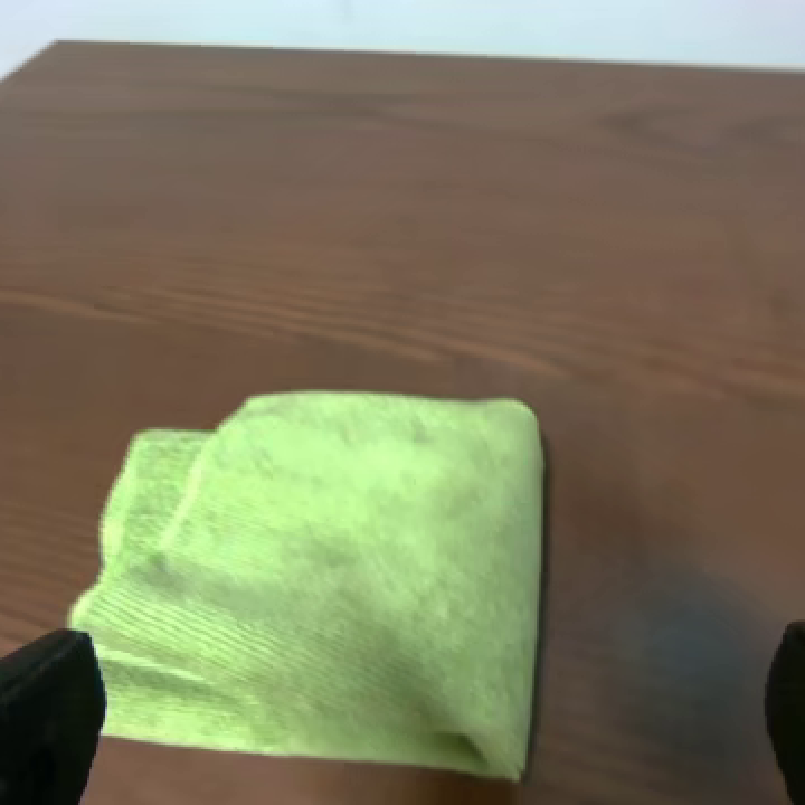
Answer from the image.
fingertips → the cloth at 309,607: 13.7 centimeters.
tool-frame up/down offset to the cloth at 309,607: Down: 8.3 centimeters.
